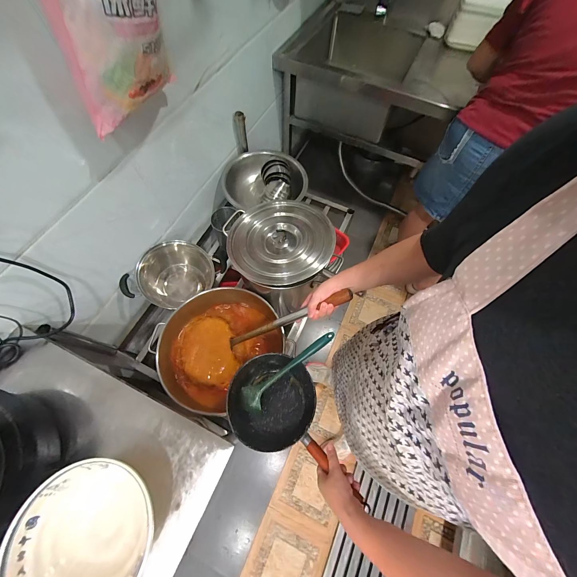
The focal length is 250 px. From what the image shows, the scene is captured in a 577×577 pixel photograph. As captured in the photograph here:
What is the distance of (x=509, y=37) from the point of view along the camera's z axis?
0.705 meters

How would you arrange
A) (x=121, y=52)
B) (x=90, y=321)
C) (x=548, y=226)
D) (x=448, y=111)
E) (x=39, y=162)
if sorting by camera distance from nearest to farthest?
(x=548, y=226) < (x=121, y=52) < (x=39, y=162) < (x=90, y=321) < (x=448, y=111)

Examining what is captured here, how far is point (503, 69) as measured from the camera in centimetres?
66.6

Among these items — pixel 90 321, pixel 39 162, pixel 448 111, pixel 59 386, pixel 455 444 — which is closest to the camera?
pixel 455 444

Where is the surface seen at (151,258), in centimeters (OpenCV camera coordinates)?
(-46.4, -10.1, 85.3)

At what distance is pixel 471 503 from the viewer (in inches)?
7.17

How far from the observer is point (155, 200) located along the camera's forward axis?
922 millimetres

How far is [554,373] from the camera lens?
153 mm

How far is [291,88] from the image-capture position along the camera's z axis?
116.5 cm

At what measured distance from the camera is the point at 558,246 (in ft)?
0.525

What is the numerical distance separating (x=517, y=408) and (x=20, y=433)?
28.79 inches

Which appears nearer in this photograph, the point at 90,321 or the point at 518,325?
the point at 518,325

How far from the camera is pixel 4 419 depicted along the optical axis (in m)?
0.452

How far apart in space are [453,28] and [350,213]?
776 mm

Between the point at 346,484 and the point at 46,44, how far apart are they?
38.24 inches

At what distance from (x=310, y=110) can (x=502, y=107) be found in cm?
78.0

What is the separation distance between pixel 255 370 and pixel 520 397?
0.575 meters

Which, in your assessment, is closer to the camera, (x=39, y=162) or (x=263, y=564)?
(x=39, y=162)

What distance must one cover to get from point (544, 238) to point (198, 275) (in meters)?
0.999

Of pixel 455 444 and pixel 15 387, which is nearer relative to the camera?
pixel 455 444

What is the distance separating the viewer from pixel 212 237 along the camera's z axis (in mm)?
1193

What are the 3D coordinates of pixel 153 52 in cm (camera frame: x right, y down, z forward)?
(-26.9, -47.0, 50.1)

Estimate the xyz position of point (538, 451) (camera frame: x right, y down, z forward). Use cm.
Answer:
(15.4, 10.0, 15.4)
